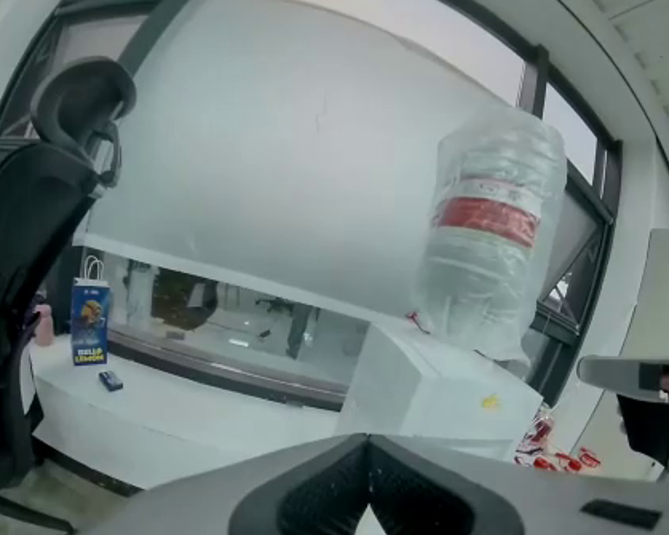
What is the depth value of the spot at (361, 128)?
around 877 mm
How far is the spot at (300, 162) from the spot at (497, 404)?
around 907 mm
Estimate how far from the lens the spot at (550, 352) is.
around 1114 mm
The spot at (192, 428) — depth?
around 560 mm
Can you tell how far the spot at (417, 181) is from the camera?
around 911 mm
Does the gap between the lens and the spot at (300, 162) exceed 1900 mm? True or false?
false
Using depth, how far is the spot at (192, 428) from the spot at (417, 181)?
around 1141 mm
Estimate depth: the spot at (497, 404).
around 292 mm
